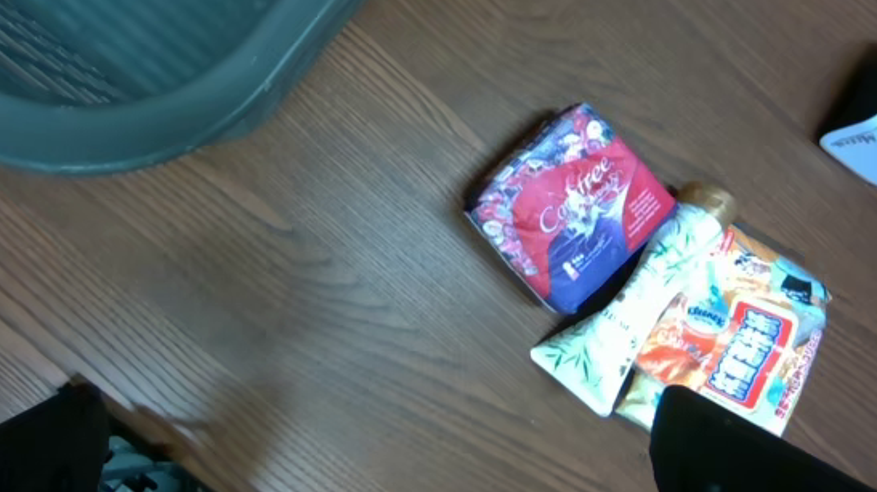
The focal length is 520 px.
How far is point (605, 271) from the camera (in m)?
0.402
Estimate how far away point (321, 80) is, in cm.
42.9
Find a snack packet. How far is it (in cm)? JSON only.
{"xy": [733, 340], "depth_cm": 43.6}
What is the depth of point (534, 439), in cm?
45.4
